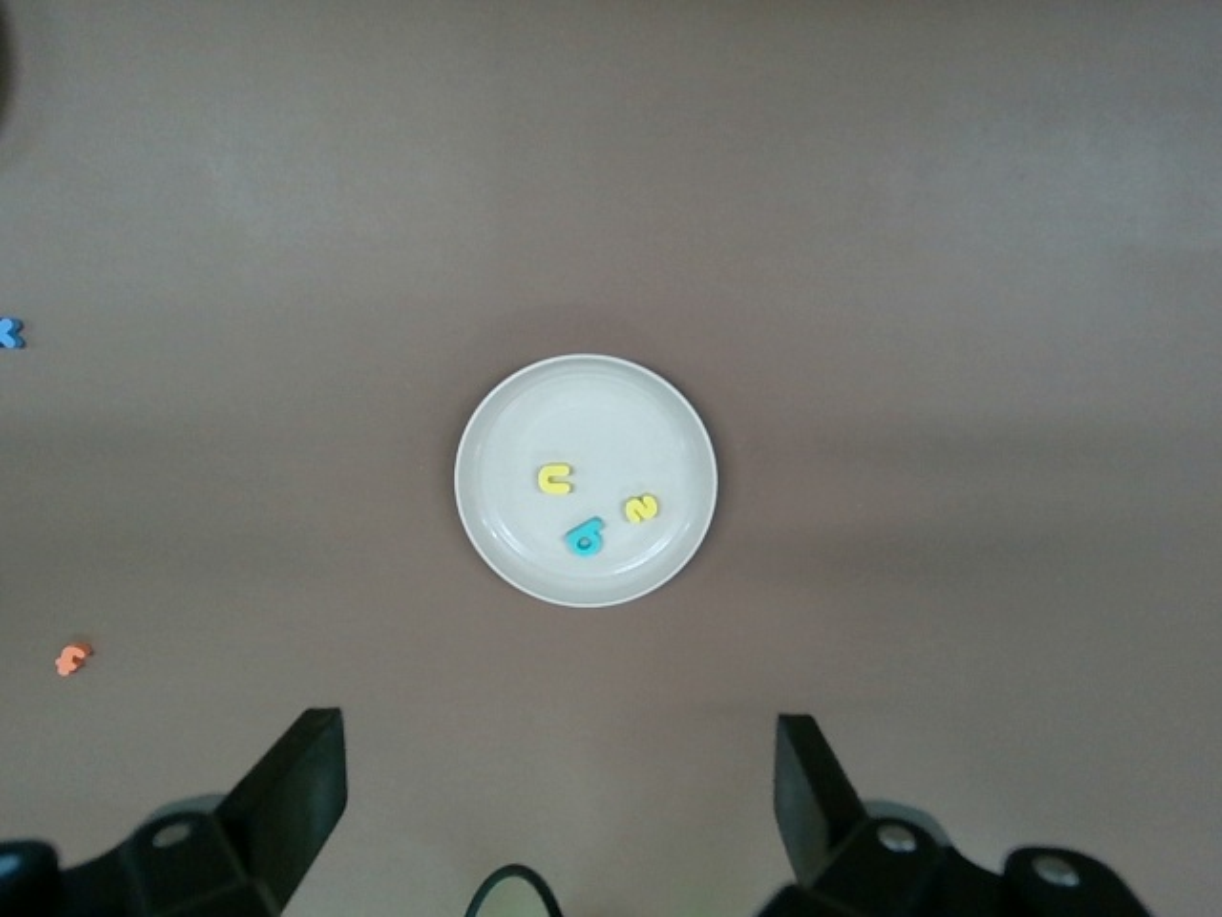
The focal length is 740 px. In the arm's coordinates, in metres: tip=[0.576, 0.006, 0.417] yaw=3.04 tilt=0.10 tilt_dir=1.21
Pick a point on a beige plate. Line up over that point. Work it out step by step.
Beige plate: pixel (575, 409)
Where the gripper would land: (609, 427)
Gap right in the picture ≈ -0.025 m
Gap up in the picture ≈ 0.013 m
Picture right, in the arm's axes = (cos(yaw), sin(yaw)) = (cos(3.04), sin(3.04)) = (-0.995, 0.101)
Picture up, in the arm's axes = (-sin(yaw), cos(yaw)) = (-0.101, -0.995)
Move = gap right × picture right + gap up × picture up = -0.025 × (-0.995, 0.101) + 0.013 × (-0.101, -0.995) = (0.024, -0.015) m
New position = tip + move = (0.576, 0.006) + (0.024, -0.015) = (0.600, -0.009) m
Length of the move = √(0.024² + (-0.015)²) = 0.028 m
Already lined up (within 0.02 m)? 0.028 ≥ 0.02, so no
